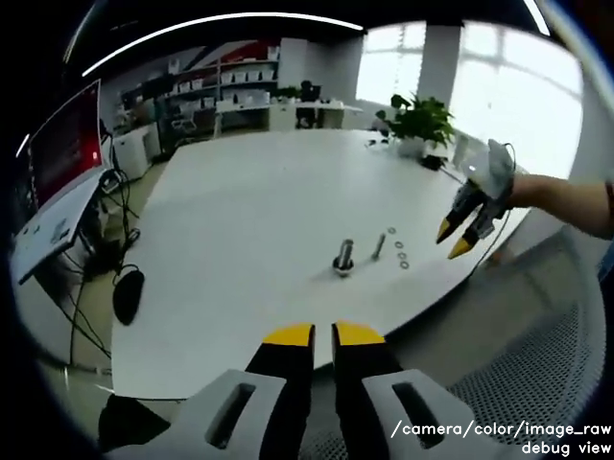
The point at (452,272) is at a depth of 14.4 inches.
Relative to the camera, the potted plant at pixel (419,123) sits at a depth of 31.7 inches.
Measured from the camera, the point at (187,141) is 130.5 inches away.
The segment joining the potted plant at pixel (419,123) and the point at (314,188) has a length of 27.6 inches.
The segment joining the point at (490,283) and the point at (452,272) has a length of 5.3 inches.
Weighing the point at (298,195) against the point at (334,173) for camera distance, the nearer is the point at (298,195).
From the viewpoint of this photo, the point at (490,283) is 13.7 inches away.
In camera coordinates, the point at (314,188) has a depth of 22.3 inches.
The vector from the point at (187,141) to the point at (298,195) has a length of 170.1 inches.
